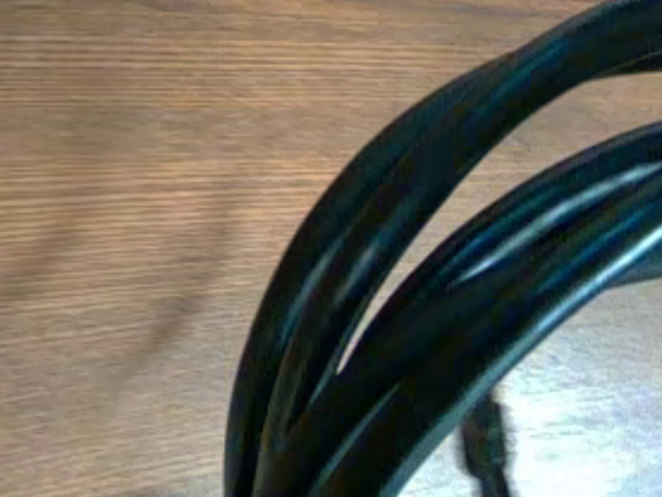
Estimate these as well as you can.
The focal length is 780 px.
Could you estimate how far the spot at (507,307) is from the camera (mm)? 73 millimetres.
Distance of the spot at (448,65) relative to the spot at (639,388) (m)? 0.180 metres.
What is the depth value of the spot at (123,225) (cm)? 26.8 centimetres.
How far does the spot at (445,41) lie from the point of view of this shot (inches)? 12.7 inches.
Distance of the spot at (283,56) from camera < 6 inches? Nope.
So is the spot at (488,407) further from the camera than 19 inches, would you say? Nope.
